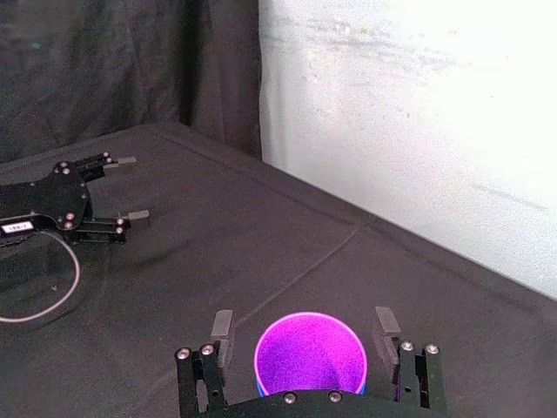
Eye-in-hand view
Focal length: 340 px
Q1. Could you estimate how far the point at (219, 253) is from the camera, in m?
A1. It's roughly 0.414 m from the lens.

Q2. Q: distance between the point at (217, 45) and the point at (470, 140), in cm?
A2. approx 56.7 cm

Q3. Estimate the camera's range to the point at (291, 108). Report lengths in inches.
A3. The point at (291, 108) sits about 35.1 in away.

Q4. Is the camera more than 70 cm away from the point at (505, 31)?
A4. No

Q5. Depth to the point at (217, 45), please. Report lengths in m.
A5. Roughly 0.771 m.

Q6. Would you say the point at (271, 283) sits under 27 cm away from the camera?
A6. No

